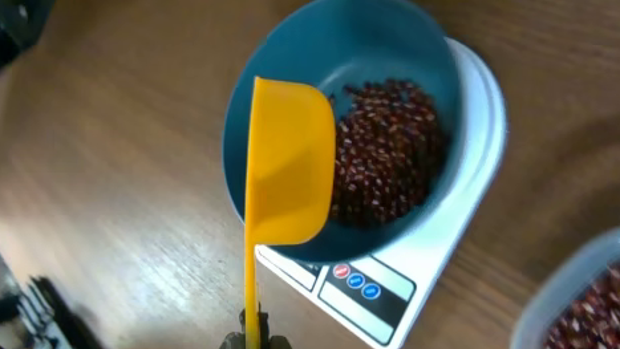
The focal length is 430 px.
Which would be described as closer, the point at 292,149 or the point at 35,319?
the point at 292,149

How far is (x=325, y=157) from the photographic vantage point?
0.443ft

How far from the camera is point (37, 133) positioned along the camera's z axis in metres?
0.715

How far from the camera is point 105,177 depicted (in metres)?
0.578

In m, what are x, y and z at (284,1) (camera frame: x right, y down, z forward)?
(-0.027, -0.173, 0.441)

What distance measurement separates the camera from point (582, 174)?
0.931 ft

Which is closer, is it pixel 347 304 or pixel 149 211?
pixel 347 304

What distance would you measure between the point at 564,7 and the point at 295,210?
0.273 m

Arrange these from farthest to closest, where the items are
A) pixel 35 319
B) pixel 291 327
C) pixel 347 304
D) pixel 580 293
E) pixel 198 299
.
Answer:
pixel 35 319, pixel 198 299, pixel 291 327, pixel 347 304, pixel 580 293

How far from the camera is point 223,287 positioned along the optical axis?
1.408 ft

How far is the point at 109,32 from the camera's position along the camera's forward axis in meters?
0.626

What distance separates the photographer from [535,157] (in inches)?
11.76

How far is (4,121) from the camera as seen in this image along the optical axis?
0.808 metres

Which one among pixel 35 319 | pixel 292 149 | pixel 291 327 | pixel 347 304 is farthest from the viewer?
pixel 35 319

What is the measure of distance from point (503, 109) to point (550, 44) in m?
0.049

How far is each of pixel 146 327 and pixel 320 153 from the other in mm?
444

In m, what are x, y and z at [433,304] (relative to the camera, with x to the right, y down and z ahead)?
(0.088, 0.094, 0.318)

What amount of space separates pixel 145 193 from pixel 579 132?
444 millimetres

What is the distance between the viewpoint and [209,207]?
45.6 cm

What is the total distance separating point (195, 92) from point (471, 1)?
0.298 metres

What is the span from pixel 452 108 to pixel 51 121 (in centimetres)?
67.2

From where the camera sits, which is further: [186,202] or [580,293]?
[186,202]

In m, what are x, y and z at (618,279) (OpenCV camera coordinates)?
(0.151, 0.052, 0.227)
